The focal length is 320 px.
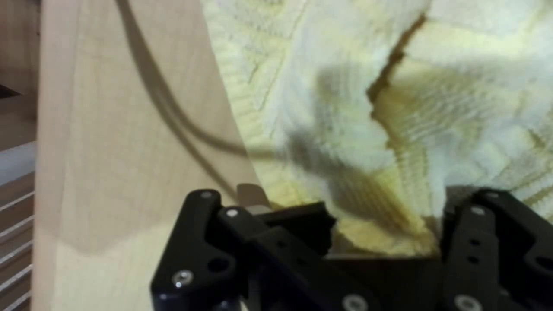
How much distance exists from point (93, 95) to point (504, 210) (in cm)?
18.9

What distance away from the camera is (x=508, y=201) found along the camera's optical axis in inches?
4.45

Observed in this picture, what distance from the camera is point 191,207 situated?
118mm

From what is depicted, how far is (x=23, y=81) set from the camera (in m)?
1.04

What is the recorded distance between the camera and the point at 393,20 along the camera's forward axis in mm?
106

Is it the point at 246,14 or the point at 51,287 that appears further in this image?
the point at 51,287

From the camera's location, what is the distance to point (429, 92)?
0.11 meters

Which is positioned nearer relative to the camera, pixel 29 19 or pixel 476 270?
pixel 476 270

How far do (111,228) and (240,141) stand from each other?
0.12 m

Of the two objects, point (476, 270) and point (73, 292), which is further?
point (73, 292)

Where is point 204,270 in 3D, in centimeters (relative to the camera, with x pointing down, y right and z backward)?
(3.0, -2.0, -8.5)

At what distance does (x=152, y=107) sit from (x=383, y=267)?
0.424 ft

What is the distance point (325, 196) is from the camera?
0.13 metres

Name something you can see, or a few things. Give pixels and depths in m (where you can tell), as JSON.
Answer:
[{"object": "bare table", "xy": [122, 156], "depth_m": 0.177}, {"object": "towel", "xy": [398, 96], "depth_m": 0.112}, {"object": "cable", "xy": [173, 104]}]

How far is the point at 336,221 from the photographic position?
0.416 ft

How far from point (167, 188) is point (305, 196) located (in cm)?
8.4

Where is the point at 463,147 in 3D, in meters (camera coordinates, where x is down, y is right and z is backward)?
(-0.003, 0.065, -0.111)

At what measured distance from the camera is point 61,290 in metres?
0.25
